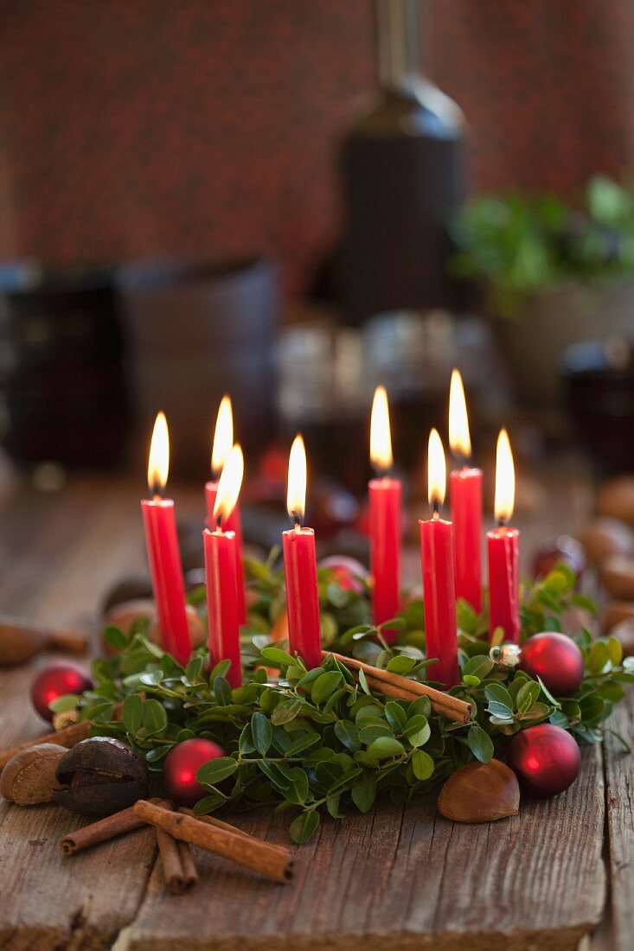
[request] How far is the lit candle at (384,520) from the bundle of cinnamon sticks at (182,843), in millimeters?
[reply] It's about 162 mm.
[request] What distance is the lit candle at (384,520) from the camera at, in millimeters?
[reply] Estimated at 746 mm.
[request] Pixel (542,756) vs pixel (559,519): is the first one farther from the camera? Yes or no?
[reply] no
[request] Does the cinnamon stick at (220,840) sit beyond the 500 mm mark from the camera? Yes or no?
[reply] yes
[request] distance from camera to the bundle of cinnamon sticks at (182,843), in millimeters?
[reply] Looks like 670 mm.
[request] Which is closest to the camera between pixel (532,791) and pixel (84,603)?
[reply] Pixel (532,791) is closest.
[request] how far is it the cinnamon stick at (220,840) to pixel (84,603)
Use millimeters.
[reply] My estimate is 341 mm.
